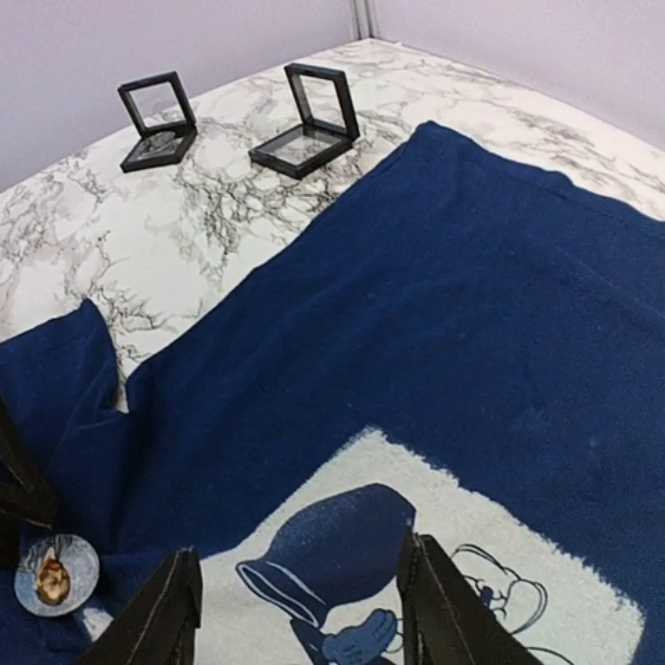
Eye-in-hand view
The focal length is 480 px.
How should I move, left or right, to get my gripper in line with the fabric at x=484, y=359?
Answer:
Relative to the gripper, the fabric at x=484, y=359 is on the right.
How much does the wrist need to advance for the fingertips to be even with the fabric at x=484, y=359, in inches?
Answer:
Measured along the approach axis, the fingertips are short of the fabric at x=484, y=359 by 5.6 inches.
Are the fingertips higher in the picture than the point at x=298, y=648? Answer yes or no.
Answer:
Yes.
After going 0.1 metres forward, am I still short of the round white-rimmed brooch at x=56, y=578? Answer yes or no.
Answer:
No.
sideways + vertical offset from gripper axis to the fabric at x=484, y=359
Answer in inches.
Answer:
Aligning the claw with the fabric at x=484, y=359 in the gripper's own frame takes 4.1 inches right and 1.1 inches down.
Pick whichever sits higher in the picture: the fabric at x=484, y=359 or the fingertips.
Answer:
The fabric at x=484, y=359 is higher in the picture.
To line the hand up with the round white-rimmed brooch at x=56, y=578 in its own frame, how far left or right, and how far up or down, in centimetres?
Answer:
The in-plane displacement from the gripper axis to the round white-rimmed brooch at x=56, y=578 amounts to 10.2 centimetres left and 8.9 centimetres down.
